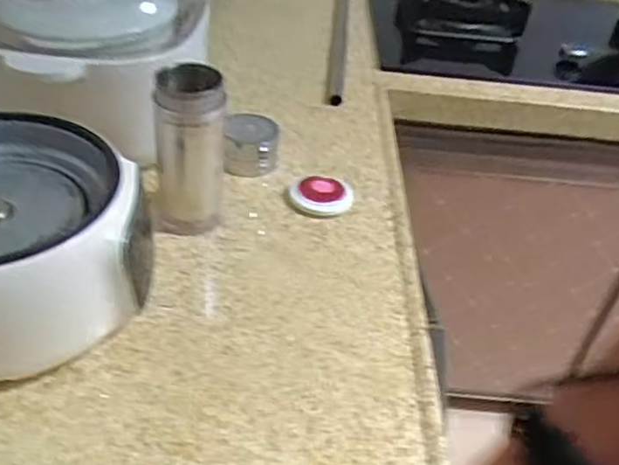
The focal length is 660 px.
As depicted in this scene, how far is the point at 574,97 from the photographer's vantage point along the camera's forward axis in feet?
3.297

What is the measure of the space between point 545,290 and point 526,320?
8.0 cm

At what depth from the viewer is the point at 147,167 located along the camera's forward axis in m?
0.723

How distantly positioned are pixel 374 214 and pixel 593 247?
0.601m

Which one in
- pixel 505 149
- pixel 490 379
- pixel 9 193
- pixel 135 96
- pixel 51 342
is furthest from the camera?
pixel 490 379

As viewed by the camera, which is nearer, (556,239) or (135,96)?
(135,96)

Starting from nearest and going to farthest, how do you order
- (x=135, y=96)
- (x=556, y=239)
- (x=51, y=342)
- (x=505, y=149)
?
(x=51, y=342) < (x=135, y=96) < (x=505, y=149) < (x=556, y=239)

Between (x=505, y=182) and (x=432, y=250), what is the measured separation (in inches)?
7.01

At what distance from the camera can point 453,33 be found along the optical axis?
114.6 cm

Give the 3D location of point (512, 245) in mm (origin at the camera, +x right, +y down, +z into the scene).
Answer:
(354, 22, 1168)

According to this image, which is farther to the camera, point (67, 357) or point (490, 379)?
point (490, 379)

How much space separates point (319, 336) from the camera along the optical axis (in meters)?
0.590

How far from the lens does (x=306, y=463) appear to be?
19.35 inches

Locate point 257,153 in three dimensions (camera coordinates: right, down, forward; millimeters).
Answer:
(-60, -92, 765)

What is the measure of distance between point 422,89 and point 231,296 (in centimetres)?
52.1

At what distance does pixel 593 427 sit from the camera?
0.352m

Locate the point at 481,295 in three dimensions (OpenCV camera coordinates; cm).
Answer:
(32.1, 11.8, 125.1)

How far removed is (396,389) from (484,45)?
0.786 meters

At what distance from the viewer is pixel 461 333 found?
51.78 inches

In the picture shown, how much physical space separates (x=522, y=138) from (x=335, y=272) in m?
0.510

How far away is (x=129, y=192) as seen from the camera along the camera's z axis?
539 millimetres

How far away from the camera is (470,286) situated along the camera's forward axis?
1.229 m

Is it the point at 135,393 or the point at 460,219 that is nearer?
the point at 135,393
